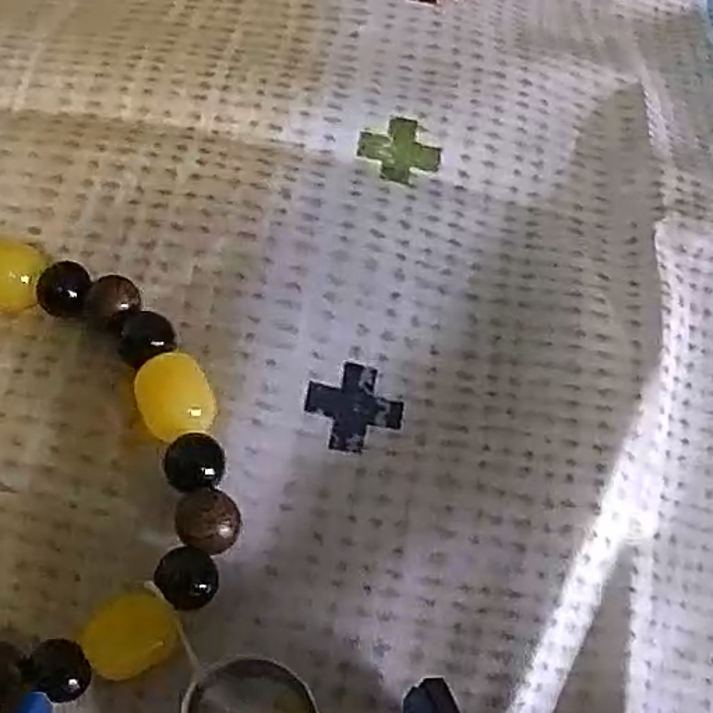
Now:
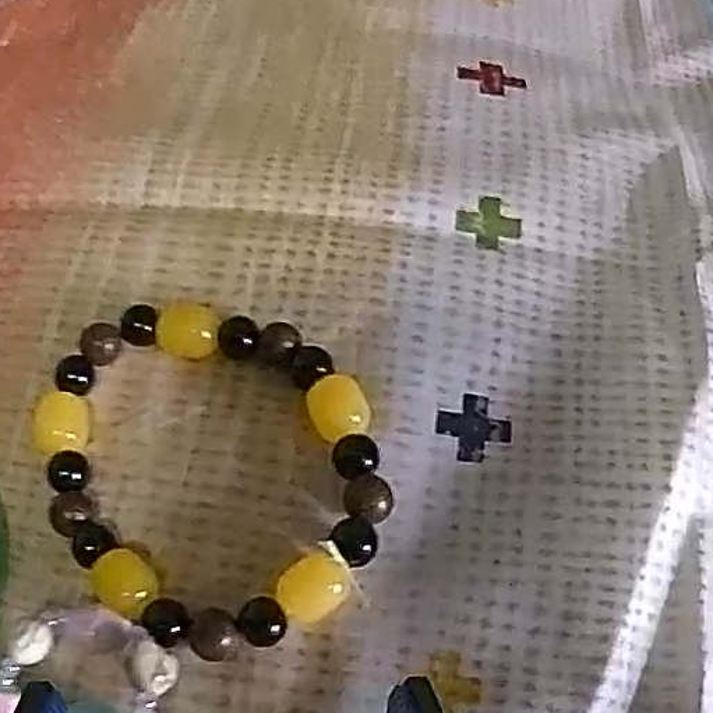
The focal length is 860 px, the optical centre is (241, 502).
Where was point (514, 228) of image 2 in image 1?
[430, 158]
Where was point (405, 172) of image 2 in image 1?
[301, 81]
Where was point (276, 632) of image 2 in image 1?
[75, 681]
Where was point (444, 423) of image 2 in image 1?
[316, 398]
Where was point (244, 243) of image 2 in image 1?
[91, 156]
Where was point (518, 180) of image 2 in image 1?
[442, 103]
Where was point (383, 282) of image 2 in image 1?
[256, 212]
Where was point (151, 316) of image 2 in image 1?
out of view
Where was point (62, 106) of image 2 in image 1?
out of view
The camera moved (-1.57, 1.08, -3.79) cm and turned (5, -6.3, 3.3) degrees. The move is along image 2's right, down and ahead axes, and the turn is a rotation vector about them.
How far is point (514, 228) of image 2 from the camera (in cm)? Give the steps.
Match in image 1: (430, 158)
Lens distortion: too large to triangulate
Depth ≈ 19.6 cm
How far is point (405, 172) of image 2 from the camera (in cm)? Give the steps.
Match in image 1: (301, 81)
Lens distortion: too large to triangulate
Depth ≈ 20.7 cm
